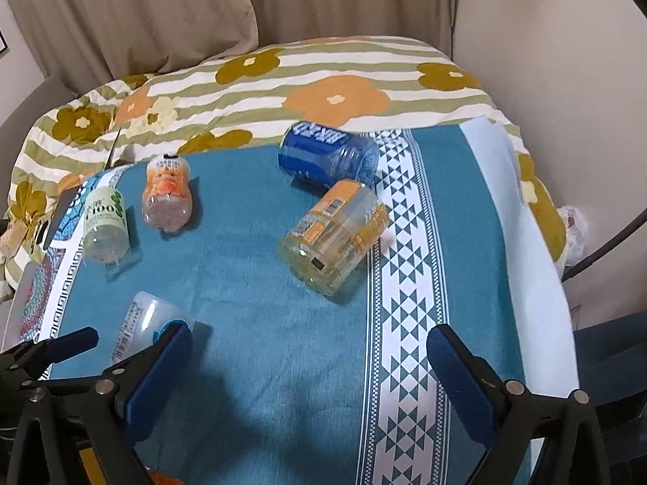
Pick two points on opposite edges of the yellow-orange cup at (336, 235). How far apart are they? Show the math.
Physical size ≈ 5.6 cm
Edge pixels: (308, 212), (364, 257)
Apparent size = √((364 − 308)² + (257 − 212)²) = 72 px
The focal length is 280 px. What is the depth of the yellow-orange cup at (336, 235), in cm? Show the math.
Distance from the camera = focal length × physical size / apparent size = 280 × 5.6 / 72 = 21.8 cm
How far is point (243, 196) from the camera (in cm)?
31.2
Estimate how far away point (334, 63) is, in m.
0.799
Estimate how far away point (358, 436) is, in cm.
17.4
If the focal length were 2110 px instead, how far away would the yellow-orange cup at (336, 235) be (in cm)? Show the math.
Distance from the camera = focal length × physical size / apparent size = 2110 × 5.6 / 72 = 164.1 cm
